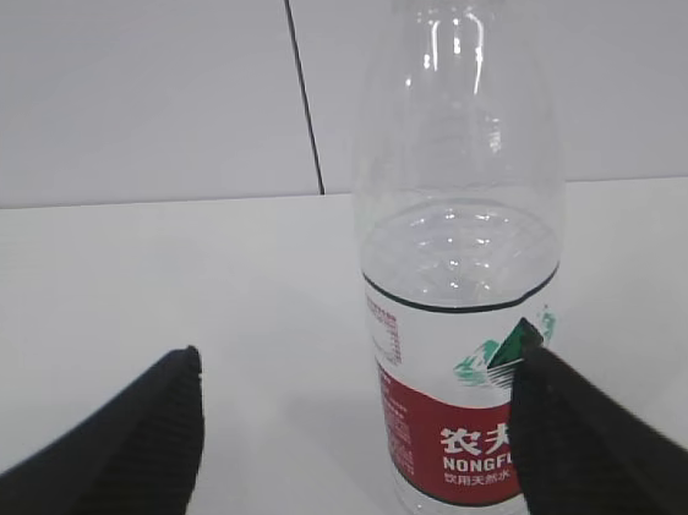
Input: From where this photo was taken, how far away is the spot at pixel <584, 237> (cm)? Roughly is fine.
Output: 41 centimetres
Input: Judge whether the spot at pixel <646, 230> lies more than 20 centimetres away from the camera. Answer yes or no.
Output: yes
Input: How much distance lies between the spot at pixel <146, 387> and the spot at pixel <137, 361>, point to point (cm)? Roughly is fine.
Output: 31 centimetres
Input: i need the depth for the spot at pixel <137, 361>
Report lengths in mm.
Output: 386 millimetres
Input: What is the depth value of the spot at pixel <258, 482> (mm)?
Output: 296 millimetres
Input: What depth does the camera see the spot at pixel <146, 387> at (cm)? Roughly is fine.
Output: 10 centimetres
